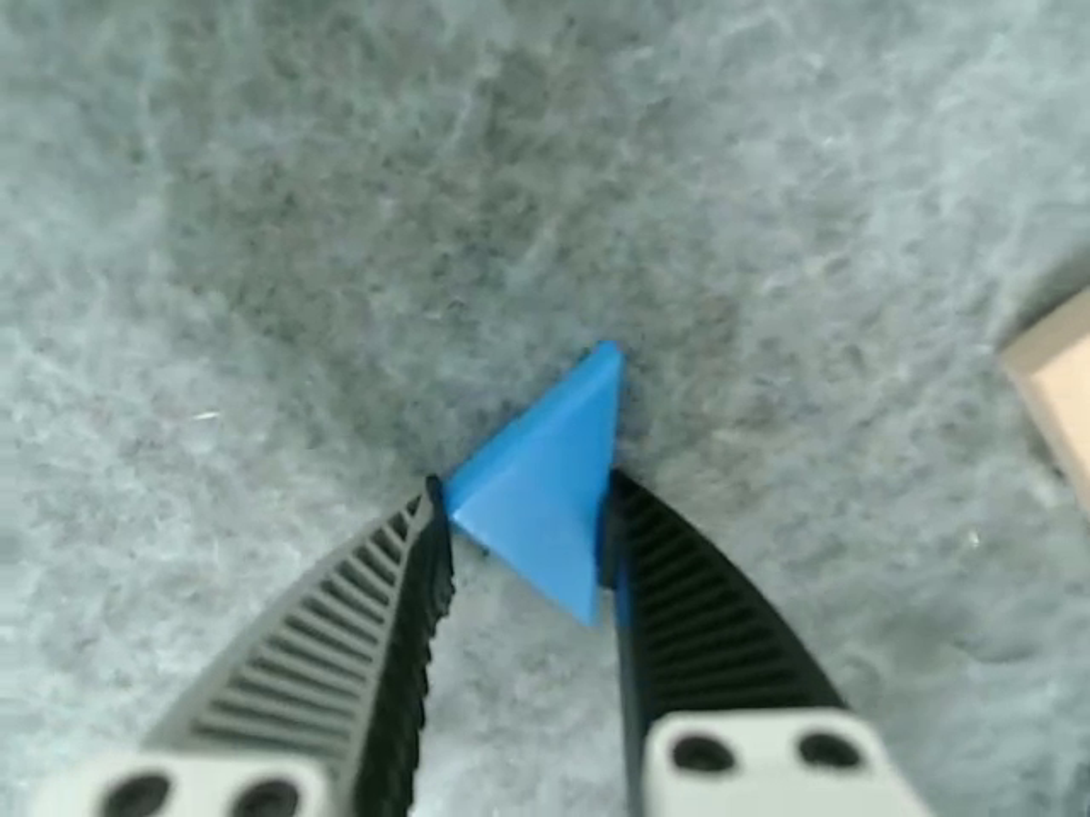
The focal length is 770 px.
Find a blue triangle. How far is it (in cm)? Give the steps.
Position in the image: (542, 470)
Opposite edges: (459, 468), (608, 484)
Apparent size = √((608 - 459)² + (484 - 468)²) = 150 px
Physical size ≈ 2.3 cm
Distance from the camera = focal length × physical size / apparent size = 770 × 2.3 / 150 = 11.8 cm
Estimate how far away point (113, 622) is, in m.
0.133
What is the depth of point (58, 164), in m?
0.099
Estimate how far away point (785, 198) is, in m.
0.106
